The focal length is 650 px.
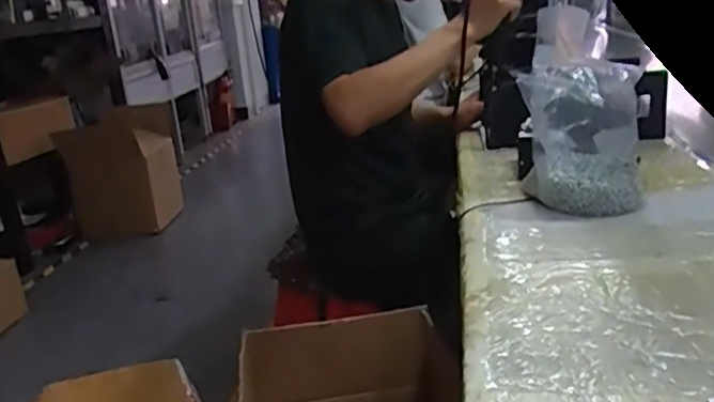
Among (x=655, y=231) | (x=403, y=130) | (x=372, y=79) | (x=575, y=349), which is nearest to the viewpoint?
(x=575, y=349)

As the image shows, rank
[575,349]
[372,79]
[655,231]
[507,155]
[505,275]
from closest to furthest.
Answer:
1. [575,349]
2. [505,275]
3. [655,231]
4. [372,79]
5. [507,155]

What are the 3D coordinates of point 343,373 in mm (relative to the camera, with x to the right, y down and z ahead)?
(-26, 333, 1264)

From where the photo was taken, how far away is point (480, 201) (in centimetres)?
100.9

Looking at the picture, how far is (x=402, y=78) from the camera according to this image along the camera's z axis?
3.566 feet

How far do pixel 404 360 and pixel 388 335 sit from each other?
5.8cm

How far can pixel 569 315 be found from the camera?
684 millimetres

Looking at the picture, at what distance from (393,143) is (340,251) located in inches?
10.64

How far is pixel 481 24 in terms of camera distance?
1090 millimetres

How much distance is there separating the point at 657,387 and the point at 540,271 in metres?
0.24

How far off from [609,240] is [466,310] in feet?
0.86

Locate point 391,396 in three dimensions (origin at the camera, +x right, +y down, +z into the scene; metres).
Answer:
(0.067, 0.378, 1.267)

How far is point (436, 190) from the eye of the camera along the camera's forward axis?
146.5 centimetres

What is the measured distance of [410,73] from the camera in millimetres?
1082

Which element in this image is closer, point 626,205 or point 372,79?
point 626,205

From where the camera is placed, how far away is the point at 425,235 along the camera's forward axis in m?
1.47

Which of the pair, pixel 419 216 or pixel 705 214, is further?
pixel 419 216

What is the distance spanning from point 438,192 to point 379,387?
1.476 feet

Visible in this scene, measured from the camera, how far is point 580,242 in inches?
33.92

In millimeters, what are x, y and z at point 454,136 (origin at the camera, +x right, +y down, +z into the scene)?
(217, -144, 1453)

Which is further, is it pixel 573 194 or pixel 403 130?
pixel 403 130

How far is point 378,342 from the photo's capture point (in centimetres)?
125.5

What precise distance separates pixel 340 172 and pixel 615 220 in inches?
26.51
